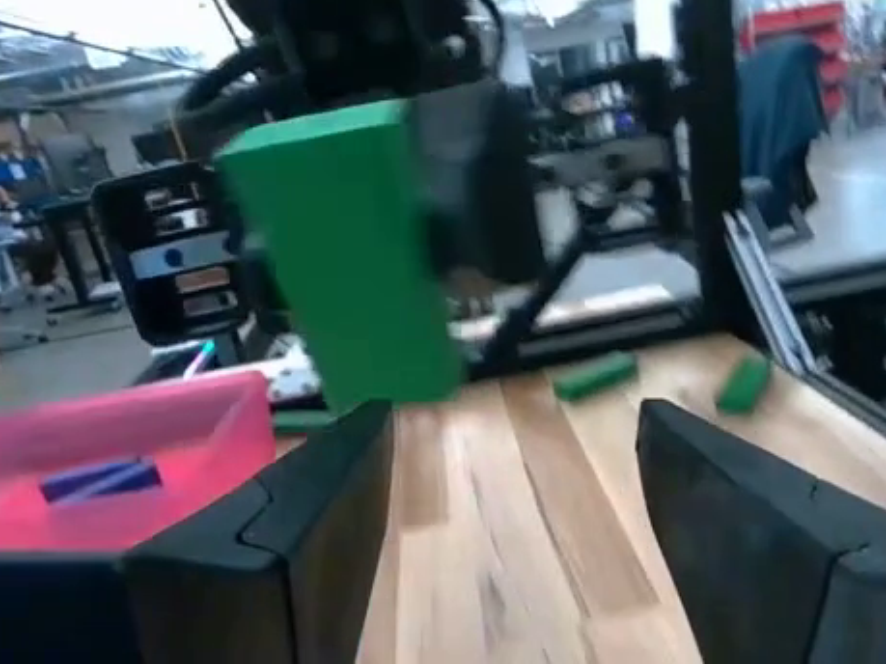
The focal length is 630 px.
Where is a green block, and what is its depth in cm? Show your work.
Pixel: (587, 381)
Edge pixels: (557, 393), (635, 360)
Span in pixels = √((635 - 557)² + (393 - 360)²) = 85 px
Real span ≈ 7.5 cm
Distance = focal length × real span / span in pixels = 630 × 7.5 / 85 = 55.6 cm
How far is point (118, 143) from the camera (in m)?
4.512
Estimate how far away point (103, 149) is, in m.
4.505
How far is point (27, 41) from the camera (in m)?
4.177
